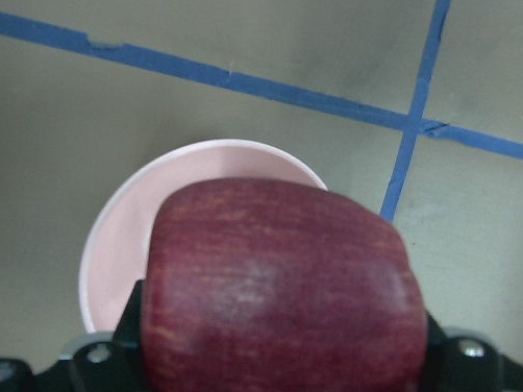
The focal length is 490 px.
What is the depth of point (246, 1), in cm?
24.8
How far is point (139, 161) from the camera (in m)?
0.248
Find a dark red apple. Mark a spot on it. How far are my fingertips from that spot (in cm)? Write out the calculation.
Where the fingertips would meet: at (267, 303), depth ≈ 15.9 cm
Dark red apple: at (282, 319), depth ≈ 10.9 cm
Forward = object depth - fingertip depth = 10.9 - 15.9 = -5.0 cm
Right of the fingertips ≈ 0.0 cm
Down from the fingertips ≈ -0.9 cm
Total distance = √(forward² + right² + down²) = √((-5.0)² + 0.0² + (-0.9)²) = 5.1 cm
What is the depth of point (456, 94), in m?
0.295
